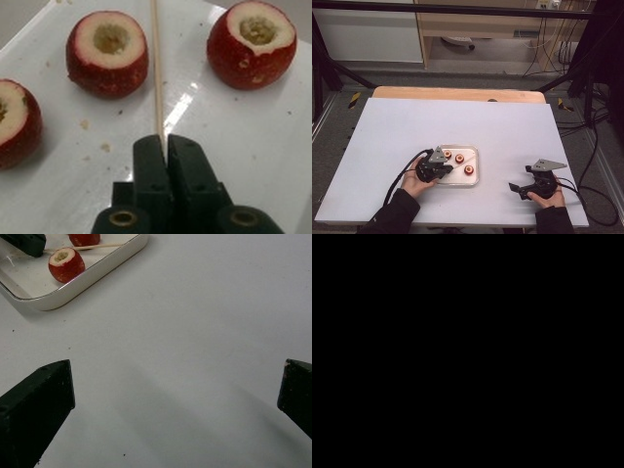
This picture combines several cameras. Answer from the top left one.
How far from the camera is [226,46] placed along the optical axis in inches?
4.82

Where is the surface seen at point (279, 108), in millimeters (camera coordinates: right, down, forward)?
(46, -3, 131)

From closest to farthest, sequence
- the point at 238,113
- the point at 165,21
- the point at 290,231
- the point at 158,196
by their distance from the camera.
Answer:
the point at 158,196 → the point at 290,231 → the point at 238,113 → the point at 165,21

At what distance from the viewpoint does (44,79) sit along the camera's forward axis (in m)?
0.13

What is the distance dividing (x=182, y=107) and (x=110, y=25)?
39mm

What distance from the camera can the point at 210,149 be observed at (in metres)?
0.12

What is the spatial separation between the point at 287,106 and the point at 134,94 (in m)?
0.06

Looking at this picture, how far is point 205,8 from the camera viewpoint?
157 mm

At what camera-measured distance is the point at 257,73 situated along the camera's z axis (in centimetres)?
12.3

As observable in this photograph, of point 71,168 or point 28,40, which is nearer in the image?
point 71,168

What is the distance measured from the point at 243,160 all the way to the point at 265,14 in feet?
0.17

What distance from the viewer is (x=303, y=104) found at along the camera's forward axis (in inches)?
5.25

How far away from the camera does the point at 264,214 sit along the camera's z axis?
6.9cm

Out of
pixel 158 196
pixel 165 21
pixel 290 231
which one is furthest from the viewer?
pixel 165 21

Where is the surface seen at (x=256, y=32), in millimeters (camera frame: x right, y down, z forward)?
(35, -30, 128)

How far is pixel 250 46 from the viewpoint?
11.9 cm

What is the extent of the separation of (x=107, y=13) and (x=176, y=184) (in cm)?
7.1

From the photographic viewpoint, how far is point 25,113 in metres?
0.10

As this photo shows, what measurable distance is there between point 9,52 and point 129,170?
72mm

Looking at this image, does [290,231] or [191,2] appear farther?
[191,2]

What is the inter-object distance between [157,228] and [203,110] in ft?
0.21

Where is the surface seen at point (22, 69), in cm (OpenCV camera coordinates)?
(-5.3, -1.9, 13.4)
